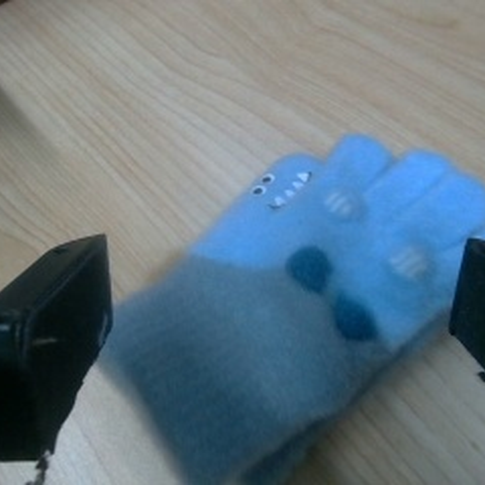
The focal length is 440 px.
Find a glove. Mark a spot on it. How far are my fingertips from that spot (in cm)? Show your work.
Where the fingertips would meet: at (272, 267), depth: about 11.2 cm
Glove: at (336, 265), depth: about 13.1 cm
Forward = object depth - fingertip depth = 13.1 - 11.2 = 1.9 cm
Right of the fingertips: about 2.1 cm
Down from the fingertips: about 0.1 cm
Straight-line distance = sqrt(forward^2 + right^2 + down^2) = sqrt(1.9^2 + 2.1^2 + 0.1^2) = 2.8 cm
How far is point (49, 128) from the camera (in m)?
0.200
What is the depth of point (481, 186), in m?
0.155
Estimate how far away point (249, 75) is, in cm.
20.5
